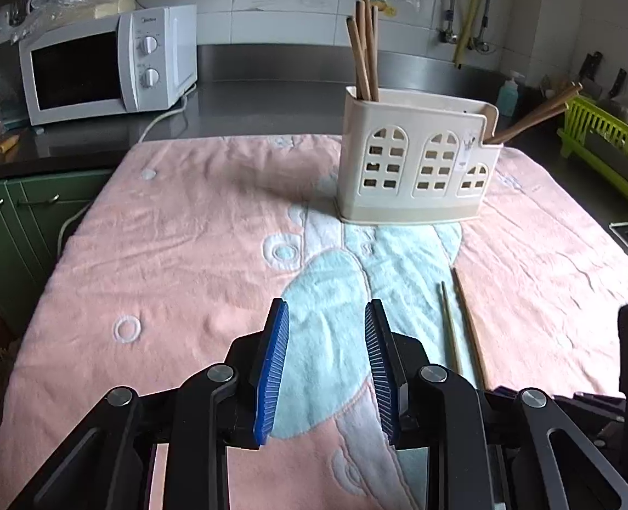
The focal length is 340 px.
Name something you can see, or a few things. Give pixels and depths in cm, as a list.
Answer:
- white microwave (105, 66): 56.7 cm

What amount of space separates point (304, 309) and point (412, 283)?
11.0 centimetres

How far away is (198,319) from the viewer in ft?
0.884

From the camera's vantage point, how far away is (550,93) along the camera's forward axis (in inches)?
33.59

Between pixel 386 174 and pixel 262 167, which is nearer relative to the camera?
pixel 386 174

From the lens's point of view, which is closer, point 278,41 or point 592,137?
point 592,137

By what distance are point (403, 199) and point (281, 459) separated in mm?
294

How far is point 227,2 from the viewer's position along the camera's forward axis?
790 millimetres

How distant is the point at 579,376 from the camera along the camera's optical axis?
23.1cm

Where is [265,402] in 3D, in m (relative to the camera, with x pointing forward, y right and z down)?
(0.077, -0.012, 0.037)

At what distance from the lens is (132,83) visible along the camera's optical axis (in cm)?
59.8

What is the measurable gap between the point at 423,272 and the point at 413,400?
0.272 m

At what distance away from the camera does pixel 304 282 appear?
0.311 meters

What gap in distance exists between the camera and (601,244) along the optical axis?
38.3 centimetres

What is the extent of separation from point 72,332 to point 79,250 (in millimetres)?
114

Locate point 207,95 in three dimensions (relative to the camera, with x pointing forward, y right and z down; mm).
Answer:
(799, -291, -418)

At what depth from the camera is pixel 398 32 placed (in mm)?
915

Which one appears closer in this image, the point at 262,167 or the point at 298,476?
the point at 298,476
